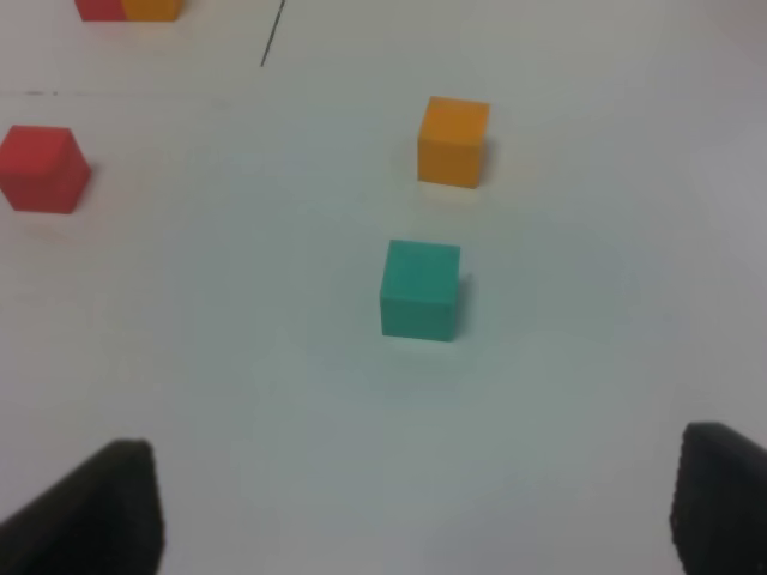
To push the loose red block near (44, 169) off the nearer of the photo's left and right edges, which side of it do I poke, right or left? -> right
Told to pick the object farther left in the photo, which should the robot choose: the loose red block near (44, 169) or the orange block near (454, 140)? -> the loose red block
